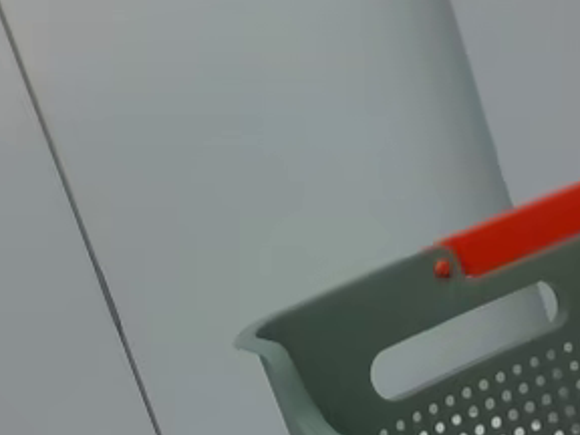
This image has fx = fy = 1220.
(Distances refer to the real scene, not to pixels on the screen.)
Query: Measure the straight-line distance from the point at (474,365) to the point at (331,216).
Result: 14.1 in
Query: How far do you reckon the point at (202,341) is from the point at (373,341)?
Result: 13.9 in
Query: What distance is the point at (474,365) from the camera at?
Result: 24.4 in
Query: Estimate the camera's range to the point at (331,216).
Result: 38.1 in
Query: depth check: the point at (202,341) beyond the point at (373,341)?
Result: yes
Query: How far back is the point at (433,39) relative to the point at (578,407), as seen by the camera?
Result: 14.0 in
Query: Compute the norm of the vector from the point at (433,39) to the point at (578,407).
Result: 16.9 in
